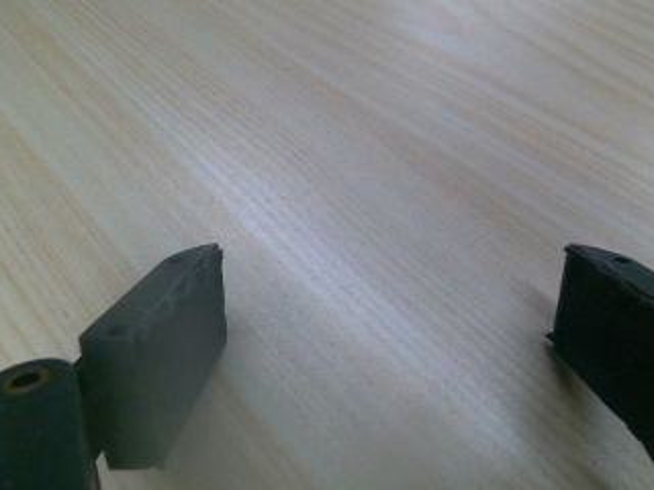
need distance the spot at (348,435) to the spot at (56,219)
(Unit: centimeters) 9.5
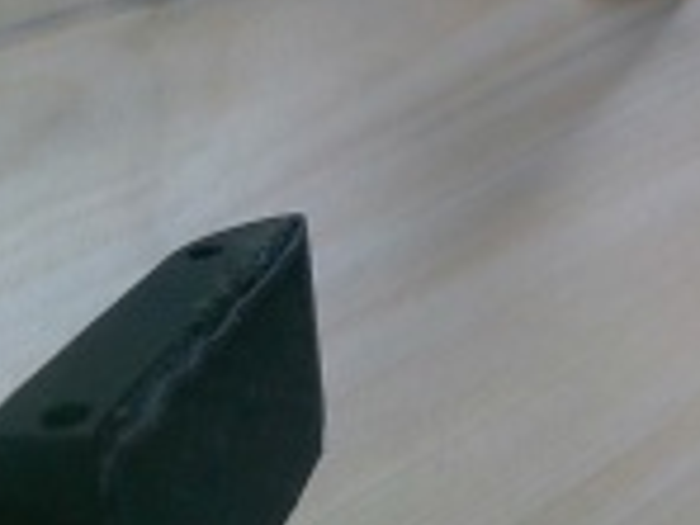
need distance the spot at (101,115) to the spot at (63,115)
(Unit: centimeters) 0.6
